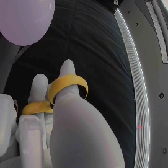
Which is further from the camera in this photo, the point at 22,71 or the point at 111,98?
the point at 111,98

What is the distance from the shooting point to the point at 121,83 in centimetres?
133.8

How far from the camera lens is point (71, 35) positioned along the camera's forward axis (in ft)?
3.405

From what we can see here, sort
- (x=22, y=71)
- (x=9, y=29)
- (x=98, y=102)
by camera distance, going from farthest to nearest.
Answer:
(x=98, y=102) > (x=22, y=71) > (x=9, y=29)

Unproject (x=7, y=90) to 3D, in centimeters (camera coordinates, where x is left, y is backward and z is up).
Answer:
(58.1, -46.1, -1.0)

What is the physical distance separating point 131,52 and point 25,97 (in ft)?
6.606

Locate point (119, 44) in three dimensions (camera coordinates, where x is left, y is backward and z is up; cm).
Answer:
(-78.7, -177.0, 70.6)

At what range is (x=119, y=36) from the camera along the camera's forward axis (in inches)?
77.45

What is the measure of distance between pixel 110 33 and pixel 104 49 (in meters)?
0.605

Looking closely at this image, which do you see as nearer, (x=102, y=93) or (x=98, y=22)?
(x=102, y=93)

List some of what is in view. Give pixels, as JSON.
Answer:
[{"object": "yellow handles", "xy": [64, 89]}, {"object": "balloon", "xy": [25, 5]}]

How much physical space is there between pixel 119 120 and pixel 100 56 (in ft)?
2.479

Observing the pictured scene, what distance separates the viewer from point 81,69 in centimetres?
93.5

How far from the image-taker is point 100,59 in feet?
3.894

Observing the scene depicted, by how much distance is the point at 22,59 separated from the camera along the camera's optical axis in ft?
2.007

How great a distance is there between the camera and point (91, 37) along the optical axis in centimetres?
126.6

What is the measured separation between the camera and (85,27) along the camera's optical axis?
1.273m

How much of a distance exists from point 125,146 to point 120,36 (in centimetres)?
190.3
